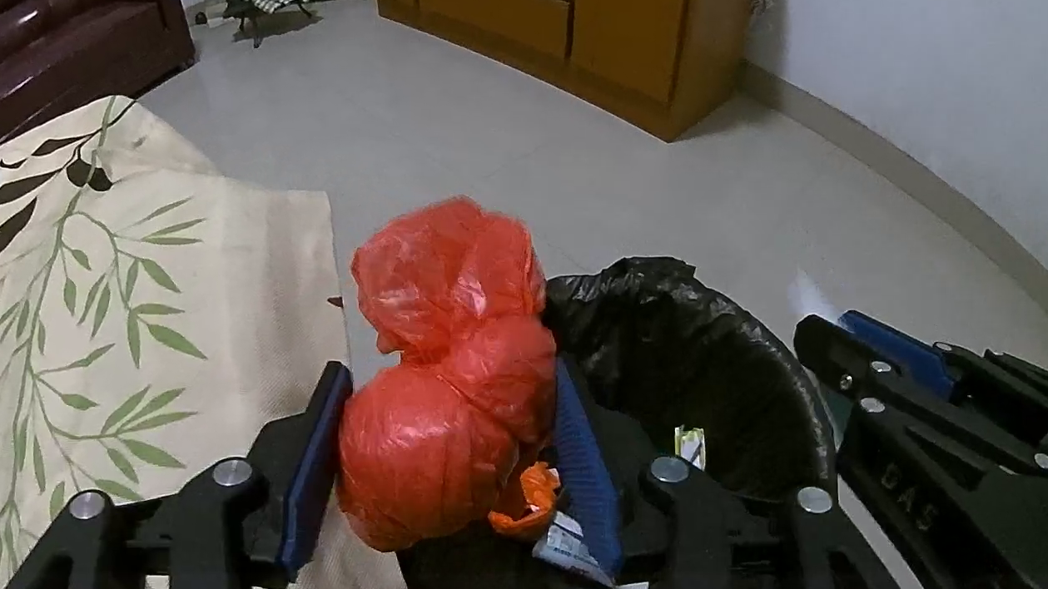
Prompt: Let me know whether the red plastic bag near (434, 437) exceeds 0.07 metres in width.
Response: no

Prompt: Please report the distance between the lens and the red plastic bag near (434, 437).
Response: approx. 0.090 metres

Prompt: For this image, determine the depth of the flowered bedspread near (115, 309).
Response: approx. 0.165 metres

